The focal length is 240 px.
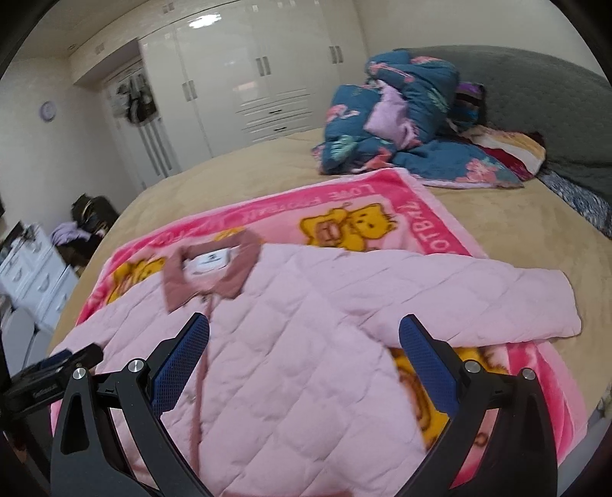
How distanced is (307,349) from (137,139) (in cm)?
347.8

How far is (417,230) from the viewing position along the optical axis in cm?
46.2

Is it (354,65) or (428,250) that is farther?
(354,65)

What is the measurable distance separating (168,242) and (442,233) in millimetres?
739

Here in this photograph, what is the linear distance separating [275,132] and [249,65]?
840 millimetres

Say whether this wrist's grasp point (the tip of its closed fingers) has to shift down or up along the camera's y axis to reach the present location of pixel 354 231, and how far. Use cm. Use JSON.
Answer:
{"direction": "up", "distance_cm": 7.8}

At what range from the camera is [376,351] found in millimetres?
263

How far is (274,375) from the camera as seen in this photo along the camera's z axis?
26.9 centimetres

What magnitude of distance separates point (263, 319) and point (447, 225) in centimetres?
42.7

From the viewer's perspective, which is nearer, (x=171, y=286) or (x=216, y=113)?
(x=171, y=286)

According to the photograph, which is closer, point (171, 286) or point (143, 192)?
point (171, 286)

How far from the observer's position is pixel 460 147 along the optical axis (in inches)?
26.43

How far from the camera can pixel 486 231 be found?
0.421m

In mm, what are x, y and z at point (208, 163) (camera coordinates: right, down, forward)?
(-654, -601, 1428)

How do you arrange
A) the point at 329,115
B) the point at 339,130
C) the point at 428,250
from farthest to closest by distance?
the point at 329,115
the point at 339,130
the point at 428,250

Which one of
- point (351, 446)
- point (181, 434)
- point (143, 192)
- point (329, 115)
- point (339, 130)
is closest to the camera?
point (351, 446)

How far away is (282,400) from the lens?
24.0cm

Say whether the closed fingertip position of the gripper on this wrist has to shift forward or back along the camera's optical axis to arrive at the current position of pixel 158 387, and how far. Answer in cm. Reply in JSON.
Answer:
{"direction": "back", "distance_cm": 7.1}

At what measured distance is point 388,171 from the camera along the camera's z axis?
669 mm

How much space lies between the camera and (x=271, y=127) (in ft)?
7.497

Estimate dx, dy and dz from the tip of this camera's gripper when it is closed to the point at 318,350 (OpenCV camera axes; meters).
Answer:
(0.017, 0.090, 0.151)

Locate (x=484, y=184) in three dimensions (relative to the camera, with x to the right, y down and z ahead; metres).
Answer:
(0.564, -0.208, 0.555)

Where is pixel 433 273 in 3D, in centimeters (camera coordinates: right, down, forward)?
(19.9, 3.4, 32.1)

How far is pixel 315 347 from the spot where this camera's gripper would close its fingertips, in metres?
0.180

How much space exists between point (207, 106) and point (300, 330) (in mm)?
2511

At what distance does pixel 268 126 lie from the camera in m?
2.268

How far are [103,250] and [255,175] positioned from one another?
2.673 ft
